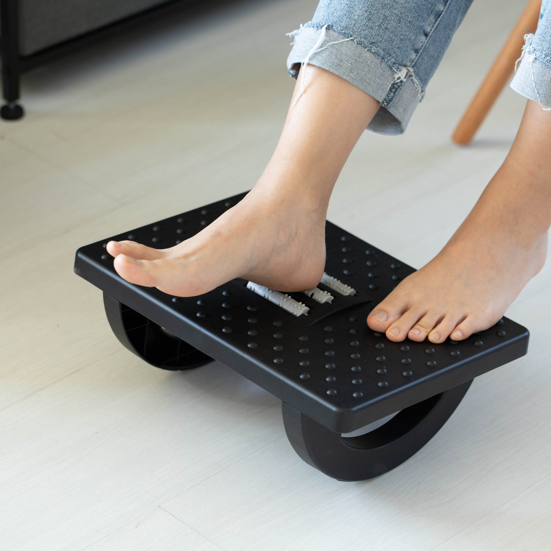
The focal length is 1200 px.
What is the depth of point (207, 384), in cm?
137.4
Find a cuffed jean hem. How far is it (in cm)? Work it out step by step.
Position in the image: (359, 75)
Endpoints: (297, 32), (412, 112)
Size in the image = sqrt((412 - 297)^2 + (112 - 32)^2) = 140 px
Actual size ≈ 14.9 cm
Distance from the camera = focal length * actual size / size in the image = 1200 * 14.9 / 140 = 127.7 cm
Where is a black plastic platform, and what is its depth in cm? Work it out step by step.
Position in the image: (309, 349)
Endpoints: (77, 270), (458, 399)
Size in the image = sqrt((458 - 77)^2 + (399 - 270)^2) = 402 px
Actual size ≈ 40.7 cm
Distance from the camera = focal length * actual size / size in the image = 1200 * 40.7 / 402 = 121.5 cm
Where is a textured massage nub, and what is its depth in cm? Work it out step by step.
Position in the image: (279, 299)
Endpoints: (247, 283), (307, 312)
Size in the image = sqrt((307 - 247)^2 + (312 - 283)^2) = 67 px
Actual size ≈ 7.0 cm
Distance from the camera = focal length * actual size / size in the image = 1200 * 7.0 / 67 = 125.4 cm
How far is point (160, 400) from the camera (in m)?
1.342
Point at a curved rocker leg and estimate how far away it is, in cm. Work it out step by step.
Position in the image: (372, 443)
Endpoints: (300, 454), (470, 385)
Size in the image = sqrt((470 - 300)^2 + (454 - 385)^2) = 183 px
Actual size ≈ 19.0 cm
Distance from the camera = focal length * actual size / size in the image = 1200 * 19.0 / 183 = 124.6 cm
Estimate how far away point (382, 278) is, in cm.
132.3
